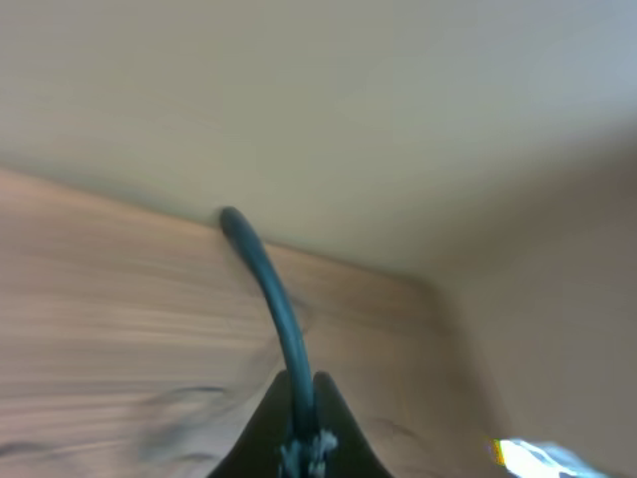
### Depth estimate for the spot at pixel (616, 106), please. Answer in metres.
0.55 m.

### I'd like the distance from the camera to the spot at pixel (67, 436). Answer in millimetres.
It's 349 mm away.

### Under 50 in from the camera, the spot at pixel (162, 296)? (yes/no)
Yes

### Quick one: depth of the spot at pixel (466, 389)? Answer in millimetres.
Close to 811 mm.

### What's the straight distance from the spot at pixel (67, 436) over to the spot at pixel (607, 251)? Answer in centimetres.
Around 93 cm.

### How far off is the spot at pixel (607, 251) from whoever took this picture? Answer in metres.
It's about 0.85 m away.

